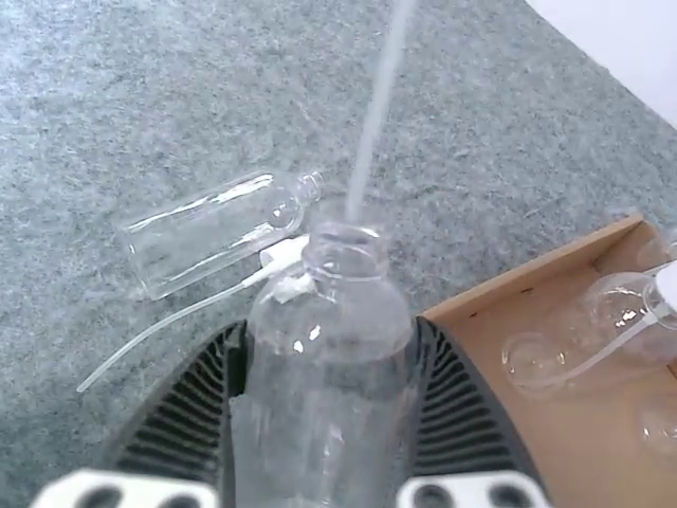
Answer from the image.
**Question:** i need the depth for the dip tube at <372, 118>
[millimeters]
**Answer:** about 334 mm

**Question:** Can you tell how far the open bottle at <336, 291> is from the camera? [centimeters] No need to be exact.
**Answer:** about 14 cm

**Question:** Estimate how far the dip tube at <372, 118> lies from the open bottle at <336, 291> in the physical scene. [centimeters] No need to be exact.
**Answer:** about 23 cm

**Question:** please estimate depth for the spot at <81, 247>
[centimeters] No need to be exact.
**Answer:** about 26 cm

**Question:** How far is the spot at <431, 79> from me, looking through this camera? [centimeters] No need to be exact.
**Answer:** about 36 cm

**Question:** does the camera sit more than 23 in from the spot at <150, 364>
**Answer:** no

